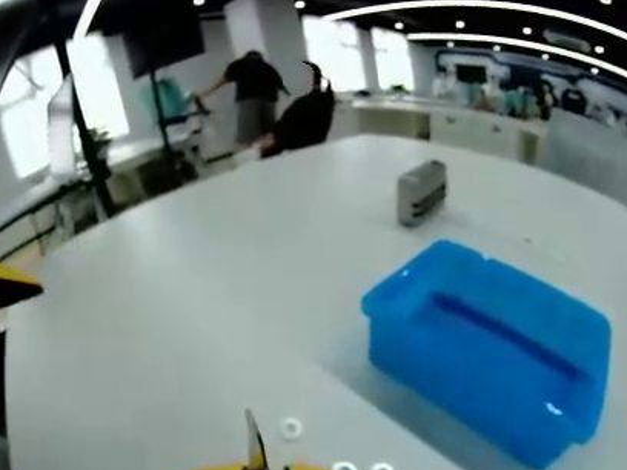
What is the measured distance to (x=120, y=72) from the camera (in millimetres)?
3180

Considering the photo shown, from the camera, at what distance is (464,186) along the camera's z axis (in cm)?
57.8

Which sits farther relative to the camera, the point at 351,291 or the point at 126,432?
the point at 351,291

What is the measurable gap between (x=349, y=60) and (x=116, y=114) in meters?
3.774

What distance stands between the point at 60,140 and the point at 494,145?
252.7 cm

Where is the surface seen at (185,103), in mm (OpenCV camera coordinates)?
(-639, -731, 1545)

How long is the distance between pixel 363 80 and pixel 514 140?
3.947 meters

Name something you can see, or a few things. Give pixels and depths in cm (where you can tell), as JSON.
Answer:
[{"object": "tweezers", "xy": [254, 446]}, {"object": "container", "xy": [487, 343], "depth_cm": 22.7}]

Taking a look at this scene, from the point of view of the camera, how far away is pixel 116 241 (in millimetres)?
482

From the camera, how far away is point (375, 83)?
17.976 feet

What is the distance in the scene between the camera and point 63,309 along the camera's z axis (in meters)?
0.314

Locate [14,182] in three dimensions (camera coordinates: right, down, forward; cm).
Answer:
(-314.7, -81.5, 241.6)

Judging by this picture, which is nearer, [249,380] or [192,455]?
[192,455]

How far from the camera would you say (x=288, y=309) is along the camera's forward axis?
0.286 metres

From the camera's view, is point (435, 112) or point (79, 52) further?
point (79, 52)

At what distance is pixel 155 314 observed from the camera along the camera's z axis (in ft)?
0.961

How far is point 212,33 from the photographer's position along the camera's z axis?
12.103 feet

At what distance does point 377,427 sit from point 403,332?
0.062 m
